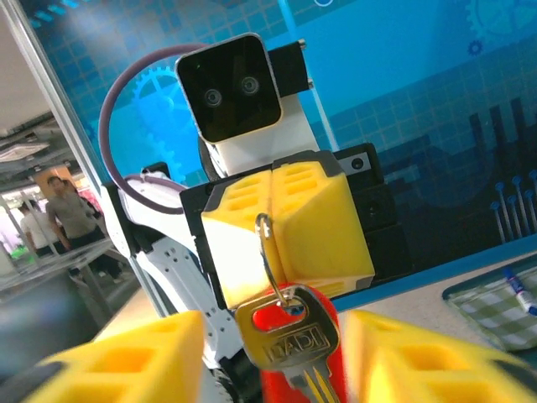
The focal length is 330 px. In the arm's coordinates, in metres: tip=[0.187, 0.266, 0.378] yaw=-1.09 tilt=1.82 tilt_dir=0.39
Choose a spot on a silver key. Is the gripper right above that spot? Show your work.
Silver key: pixel (295, 350)
Spot straight below the gripper: (274, 326)
Gap right in the image ≈ 0.006 m
Gap up in the image ≈ -0.016 m
Image right, in the arm's axes = (cos(yaw), sin(yaw)) = (cos(-1.09), sin(-1.09)) = (0.462, -0.887)
Image up, in the arm's axes = (-sin(yaw), cos(yaw)) = (0.887, 0.462)
Move = gap right × image right + gap up × image up = 0.006 × (0.462, -0.887) + (-0.016) × (0.887, 0.462) = (-0.011, -0.013) m
Target = tip + move = (0.187, 0.266) + (-0.011, -0.013) = (0.176, 0.253) m
Length of the move = √((-0.011)² + (-0.013)²) = 0.017 m
Lined up (within 0.02 m)? 0.017 < 0.02, so yes
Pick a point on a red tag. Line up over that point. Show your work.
Red tag: pixel (269, 318)
Spot straight below the gripper: (274, 326)
Gap right in the image ≈ 0.002 m
Gap up in the image ≈ -0.011 m, ignoring height (the point only appears above the landing spot because of the viewpoint)
Image right, in the arm's axes = (cos(yaw), sin(yaw)) = (cos(-1.09), sin(-1.09)) = (0.462, -0.887)
Image up, in the arm's axes = (-sin(yaw), cos(yaw)) = (0.887, 0.462)
Move = gap right × image right + gap up × image up = 0.002 × (0.462, -0.887) + (-0.011) × (0.887, 0.462) = (-0.009, -0.007) m
Target = tip + move = (0.187, 0.266) + (-0.009, -0.007) = (0.178, 0.259) m
Length of the move = √((-0.009)² + (-0.007)²) = 0.011 m
Lined up before moving (within 0.02 m)? 0.011 < 0.02, so yes
